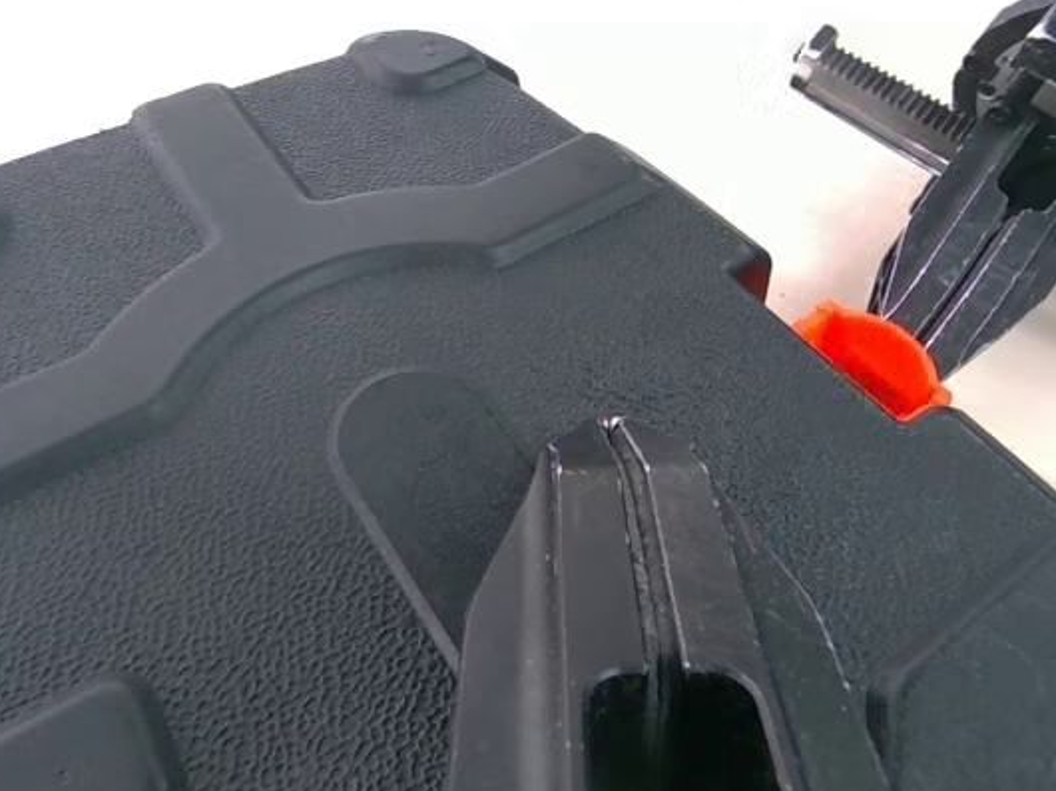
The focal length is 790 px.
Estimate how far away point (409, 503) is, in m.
0.10
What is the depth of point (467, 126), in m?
0.16
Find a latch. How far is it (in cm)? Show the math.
Pixel: (871, 357)
Edge pixels: (820, 305), (939, 408)
Size in the image = √((939 − 820)² + (408 − 305)²) = 157 px
Physical size ≈ 2.7 cm
Distance = focal length × physical size ÷ size in the image = 790 × 2.7 ÷ 157 = 13.6 cm
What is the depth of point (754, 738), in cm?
5.6
